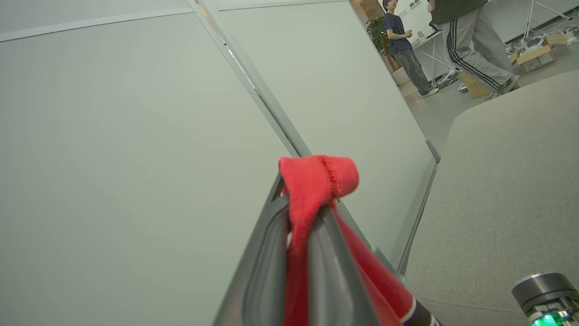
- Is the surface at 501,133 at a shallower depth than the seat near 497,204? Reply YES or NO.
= NO.
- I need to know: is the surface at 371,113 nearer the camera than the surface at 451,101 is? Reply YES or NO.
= YES.
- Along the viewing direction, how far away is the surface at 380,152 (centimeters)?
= 95.4
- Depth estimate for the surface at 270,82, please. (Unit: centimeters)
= 70.9
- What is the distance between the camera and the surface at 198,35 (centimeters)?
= 59.2
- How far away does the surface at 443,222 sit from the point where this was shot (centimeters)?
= 58.7
